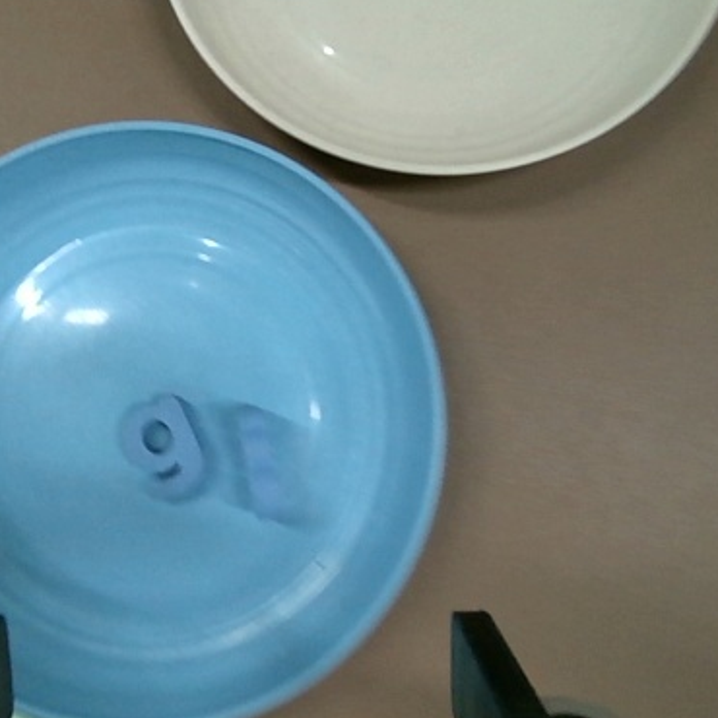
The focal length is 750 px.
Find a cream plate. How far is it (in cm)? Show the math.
Location: (414, 26)
Opposite edges: (185, 28), (709, 28)
Apparent span = 709 - 185 = 524 px
Real span ~ 17.2 cm
Distance = focal length * real span / apparent span = 750 * 17.2 / 524 = 24.6 cm
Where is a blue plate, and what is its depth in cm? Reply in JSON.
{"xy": [142, 416], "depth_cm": 25.7}
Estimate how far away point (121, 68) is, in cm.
28.0
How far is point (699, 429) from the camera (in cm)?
26.1
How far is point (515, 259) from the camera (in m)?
0.268
